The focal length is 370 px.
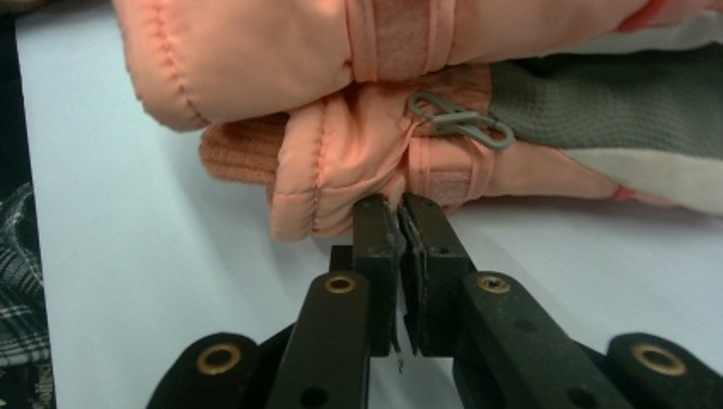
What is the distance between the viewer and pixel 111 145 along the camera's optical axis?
17.4 centimetres

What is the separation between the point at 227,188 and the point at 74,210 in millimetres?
69

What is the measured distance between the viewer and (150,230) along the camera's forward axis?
0.147 m

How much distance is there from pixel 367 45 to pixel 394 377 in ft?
0.291

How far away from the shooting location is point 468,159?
10.0cm

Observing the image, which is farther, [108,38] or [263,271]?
[108,38]

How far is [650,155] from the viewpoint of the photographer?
0.334 ft

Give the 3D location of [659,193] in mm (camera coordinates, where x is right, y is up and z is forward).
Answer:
(83, 3, 103)

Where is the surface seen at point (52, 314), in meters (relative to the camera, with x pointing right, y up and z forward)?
(-0.114, -0.041, 0.136)

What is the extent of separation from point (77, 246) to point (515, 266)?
6.65 inches

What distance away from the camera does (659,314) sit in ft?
0.369

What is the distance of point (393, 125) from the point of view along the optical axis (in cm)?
9.5

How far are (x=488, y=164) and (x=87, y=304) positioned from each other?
148mm

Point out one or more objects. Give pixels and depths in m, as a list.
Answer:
- grey clip (461, 120): 0.097 m

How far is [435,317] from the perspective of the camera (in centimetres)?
7.8

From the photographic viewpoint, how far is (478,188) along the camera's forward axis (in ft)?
0.356

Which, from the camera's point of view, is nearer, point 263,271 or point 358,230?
point 358,230

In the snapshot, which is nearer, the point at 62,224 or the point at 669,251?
the point at 669,251
